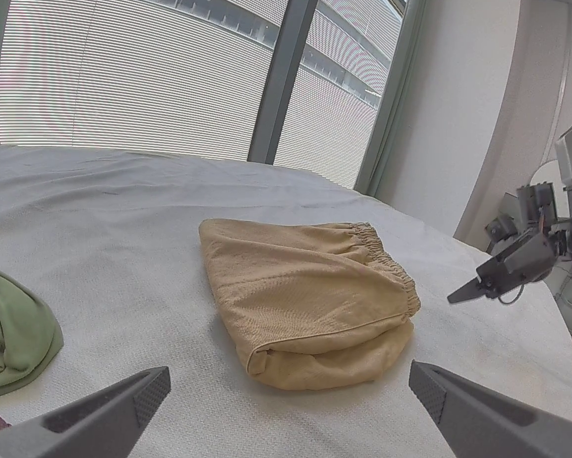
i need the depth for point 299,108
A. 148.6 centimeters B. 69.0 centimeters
A.
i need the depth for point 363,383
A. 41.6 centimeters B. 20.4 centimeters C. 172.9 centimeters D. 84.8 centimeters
B.
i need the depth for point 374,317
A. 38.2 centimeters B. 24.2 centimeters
B.
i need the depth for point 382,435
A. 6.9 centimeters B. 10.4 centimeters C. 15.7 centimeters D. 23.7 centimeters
C.
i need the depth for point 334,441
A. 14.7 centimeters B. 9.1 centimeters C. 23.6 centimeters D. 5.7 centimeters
A.
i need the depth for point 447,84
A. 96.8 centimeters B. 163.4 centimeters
B.
